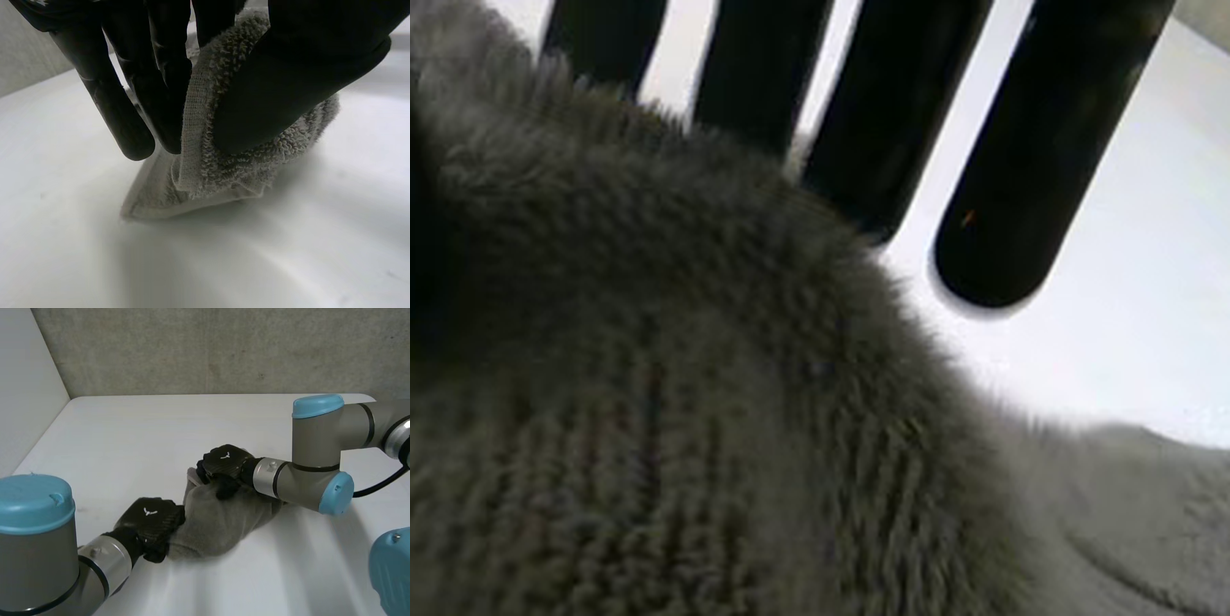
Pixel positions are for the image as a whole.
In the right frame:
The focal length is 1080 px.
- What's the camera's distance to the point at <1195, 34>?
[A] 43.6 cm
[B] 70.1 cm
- B
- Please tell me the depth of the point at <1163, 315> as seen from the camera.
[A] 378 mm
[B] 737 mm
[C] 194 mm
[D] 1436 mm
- A
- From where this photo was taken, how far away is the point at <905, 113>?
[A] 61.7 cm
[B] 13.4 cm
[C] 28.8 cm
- B
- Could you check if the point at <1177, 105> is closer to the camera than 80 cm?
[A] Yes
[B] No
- A
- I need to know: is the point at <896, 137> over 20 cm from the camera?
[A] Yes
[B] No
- B
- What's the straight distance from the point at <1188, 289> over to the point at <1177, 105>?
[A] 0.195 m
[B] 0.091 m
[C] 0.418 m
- A
